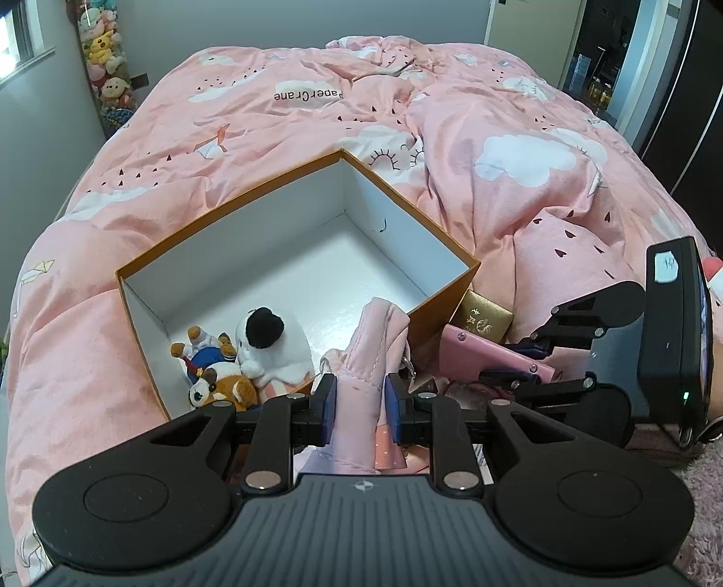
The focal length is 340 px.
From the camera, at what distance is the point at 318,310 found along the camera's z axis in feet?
1.283

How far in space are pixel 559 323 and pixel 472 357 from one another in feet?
0.259

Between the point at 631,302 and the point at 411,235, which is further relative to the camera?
the point at 411,235

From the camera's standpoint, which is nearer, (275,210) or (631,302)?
(631,302)

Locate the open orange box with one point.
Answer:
[452,280]

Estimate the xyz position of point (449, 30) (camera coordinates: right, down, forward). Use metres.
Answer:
(0.529, -1.692, 1.543)

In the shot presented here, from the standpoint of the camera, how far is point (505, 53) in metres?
1.084

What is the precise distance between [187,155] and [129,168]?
0.439 feet

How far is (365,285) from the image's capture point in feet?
1.353

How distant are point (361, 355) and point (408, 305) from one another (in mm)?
252

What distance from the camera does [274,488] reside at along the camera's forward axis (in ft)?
0.188

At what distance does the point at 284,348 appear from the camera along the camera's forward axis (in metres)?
0.291

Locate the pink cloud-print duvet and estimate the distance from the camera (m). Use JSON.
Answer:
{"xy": [452, 149], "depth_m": 0.503}

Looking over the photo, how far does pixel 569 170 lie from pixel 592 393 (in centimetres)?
34.3

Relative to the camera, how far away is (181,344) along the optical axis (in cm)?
30.8

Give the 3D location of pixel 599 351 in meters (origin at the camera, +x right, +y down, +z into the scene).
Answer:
(0.158, 0.034, 0.183)

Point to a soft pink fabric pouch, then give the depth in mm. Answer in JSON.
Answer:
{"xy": [371, 361], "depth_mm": 154}

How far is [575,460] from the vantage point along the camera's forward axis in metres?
0.058

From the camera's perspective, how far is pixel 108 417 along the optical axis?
7.75 inches

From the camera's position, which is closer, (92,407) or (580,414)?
(580,414)
